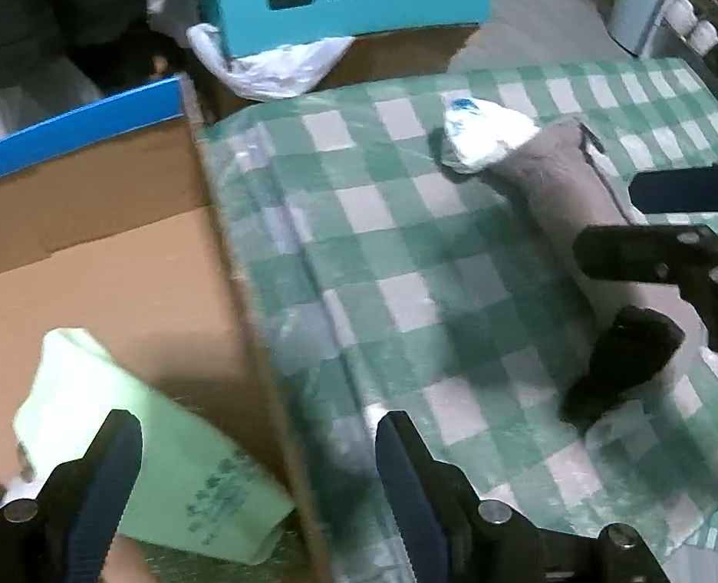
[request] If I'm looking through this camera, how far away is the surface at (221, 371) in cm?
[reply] 25.4 centimetres.
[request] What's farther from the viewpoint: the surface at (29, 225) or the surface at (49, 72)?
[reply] The surface at (49, 72).
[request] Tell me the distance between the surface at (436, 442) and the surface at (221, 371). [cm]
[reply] 12.6 centimetres.
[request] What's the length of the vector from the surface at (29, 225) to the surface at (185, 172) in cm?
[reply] 10.7 centimetres.
